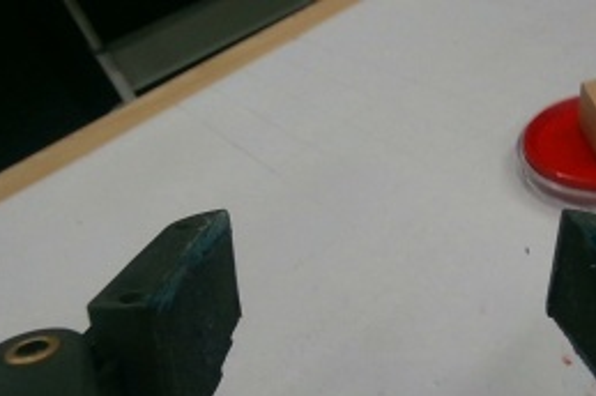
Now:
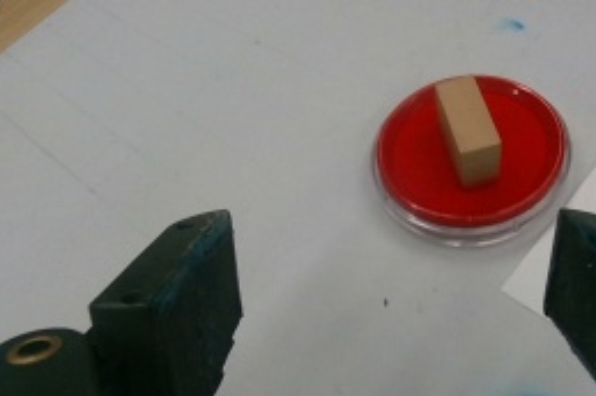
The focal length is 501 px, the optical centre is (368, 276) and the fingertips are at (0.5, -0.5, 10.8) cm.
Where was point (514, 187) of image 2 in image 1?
out of view
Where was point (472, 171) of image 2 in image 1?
out of view
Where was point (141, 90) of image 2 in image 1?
[316, 108]
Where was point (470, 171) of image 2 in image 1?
out of view
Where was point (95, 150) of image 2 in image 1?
[276, 145]
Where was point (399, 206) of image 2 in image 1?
[540, 175]
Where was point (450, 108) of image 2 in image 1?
[595, 94]
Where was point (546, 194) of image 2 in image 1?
out of view
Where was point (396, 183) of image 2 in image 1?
[540, 158]
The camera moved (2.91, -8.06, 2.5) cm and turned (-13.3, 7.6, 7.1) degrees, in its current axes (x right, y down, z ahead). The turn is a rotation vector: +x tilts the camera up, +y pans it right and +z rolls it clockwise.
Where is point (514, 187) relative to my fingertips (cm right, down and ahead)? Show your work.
Same point in image 1: out of view, so can't triangulate
Depth by eye ≈ 19.3 cm
Right of the camera = (x - centre x) × depth / focal length = (514 - 368) × 19.3 / 501 = 5.6 cm
Down from the camera = (y - centre y) × depth / focal length = (187 - 276) × 19.3 / 501 = -3.4 cm
Offset = (right, down, depth) - fingertips = (5.6, -3.4, 19.3) - (0.5, -0.5, 10.8) = (5.1, -2.9, 8.5) cm
Is that point where the fingertips would close? no
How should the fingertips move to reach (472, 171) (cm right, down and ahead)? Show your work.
Same point in image 1: out of view, so can't triangulate
Depth by eye ≈ 18.4 cm
Right of the camera = (x - centre x) × depth / focal length = (472 - 368) × 18.4 / 501 = 3.8 cm
Down from the camera = (y - centre y) × depth / focal length = (171 - 276) × 18.4 / 501 = -3.9 cm
Offset = (right, down, depth) - fingertips = (3.8, -3.9, 18.4) - (0.5, -0.5, 10.8) = (3.3, -3.4, 7.6) cm
Is that point where the fingertips would close? no
